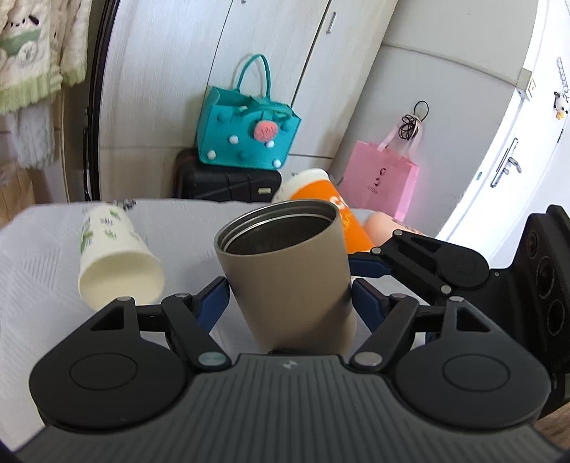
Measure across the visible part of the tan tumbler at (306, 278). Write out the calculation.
Actual size ≈ 6.0 cm
Edge pixels: (232, 291), (349, 272)
Size in the image = √((349 − 232)² + (291 − 272)²) = 119 px
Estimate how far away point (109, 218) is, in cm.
18.2
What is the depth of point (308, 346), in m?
0.128
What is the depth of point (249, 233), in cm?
16.0
